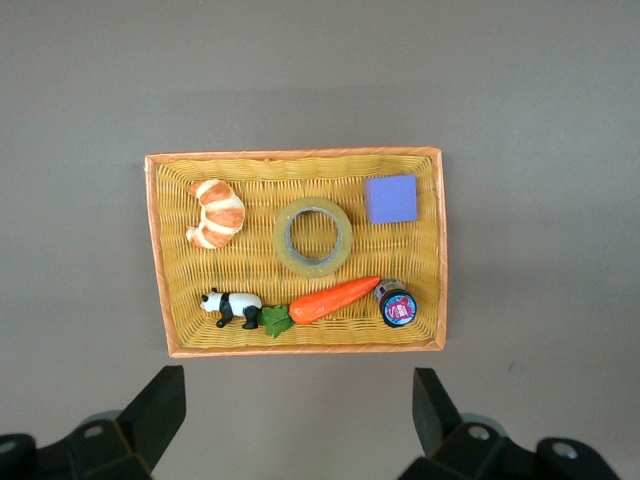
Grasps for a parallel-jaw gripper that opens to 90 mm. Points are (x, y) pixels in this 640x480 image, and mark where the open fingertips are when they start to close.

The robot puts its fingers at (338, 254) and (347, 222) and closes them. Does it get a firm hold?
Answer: No

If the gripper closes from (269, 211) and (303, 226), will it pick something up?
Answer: Yes

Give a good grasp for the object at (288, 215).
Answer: [[268, 231], [297, 233]]

